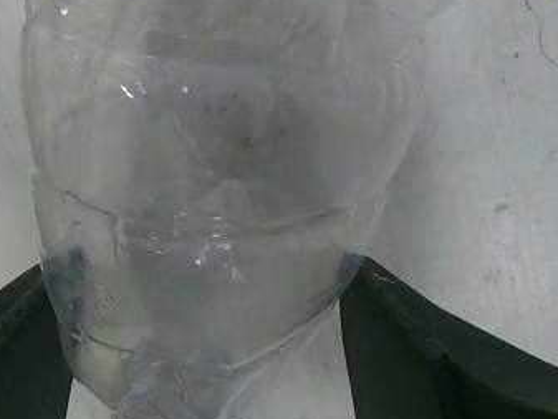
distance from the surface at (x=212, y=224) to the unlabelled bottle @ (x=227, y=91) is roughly three centimetres
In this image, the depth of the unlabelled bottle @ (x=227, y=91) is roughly fourteen centimetres.
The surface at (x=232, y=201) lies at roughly fourteen centimetres from the camera.
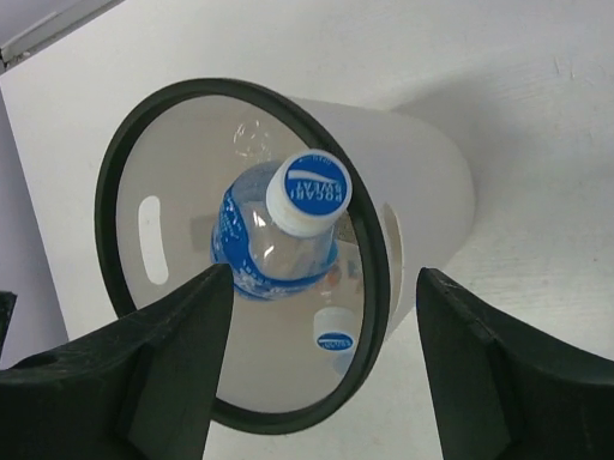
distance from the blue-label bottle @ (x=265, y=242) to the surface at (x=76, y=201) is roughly sixty-five centimetres
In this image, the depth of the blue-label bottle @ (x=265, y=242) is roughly twenty-one centimetres.
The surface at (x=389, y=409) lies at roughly fifty-one centimetres from the camera.
